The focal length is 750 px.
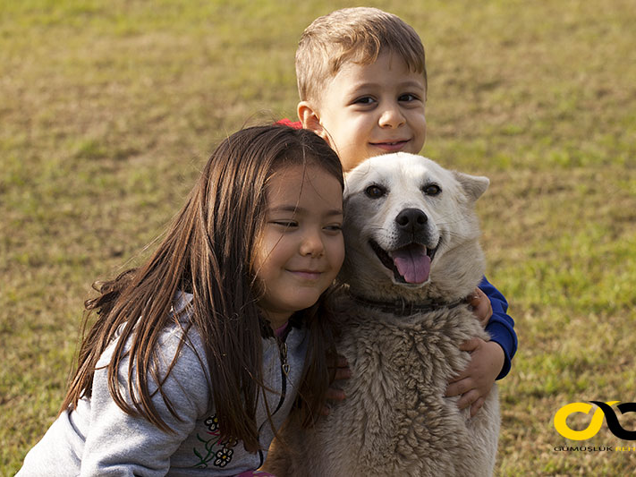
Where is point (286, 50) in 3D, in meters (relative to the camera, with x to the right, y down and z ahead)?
(-0.47, -2.80, 11.17)

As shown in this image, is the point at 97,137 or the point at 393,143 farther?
the point at 97,137

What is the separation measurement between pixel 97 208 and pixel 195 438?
5.02 metres

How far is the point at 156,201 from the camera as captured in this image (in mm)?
7343

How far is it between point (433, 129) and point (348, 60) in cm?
579

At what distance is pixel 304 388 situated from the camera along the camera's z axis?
2643 mm

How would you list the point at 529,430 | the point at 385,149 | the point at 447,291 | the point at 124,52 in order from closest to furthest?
the point at 447,291 → the point at 385,149 → the point at 529,430 → the point at 124,52

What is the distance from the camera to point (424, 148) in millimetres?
8425

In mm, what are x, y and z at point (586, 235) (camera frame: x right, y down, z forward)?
(2358, -24, 6560)

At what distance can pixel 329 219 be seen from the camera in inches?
99.9

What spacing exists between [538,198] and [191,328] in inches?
222

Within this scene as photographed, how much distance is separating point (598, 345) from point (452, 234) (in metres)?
2.48

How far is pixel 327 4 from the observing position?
12.7 m

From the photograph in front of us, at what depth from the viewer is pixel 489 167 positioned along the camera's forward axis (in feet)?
26.3

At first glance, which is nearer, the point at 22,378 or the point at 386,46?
the point at 386,46

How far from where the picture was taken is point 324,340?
272 cm

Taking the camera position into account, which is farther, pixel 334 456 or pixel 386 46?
pixel 386 46

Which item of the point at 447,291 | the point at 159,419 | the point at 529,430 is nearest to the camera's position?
the point at 159,419

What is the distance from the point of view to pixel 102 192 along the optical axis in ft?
24.5

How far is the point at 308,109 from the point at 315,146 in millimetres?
1104

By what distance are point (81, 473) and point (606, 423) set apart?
2994 mm

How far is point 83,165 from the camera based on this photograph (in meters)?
7.97

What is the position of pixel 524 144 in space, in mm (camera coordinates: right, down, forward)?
(2370, -1077, 8568)
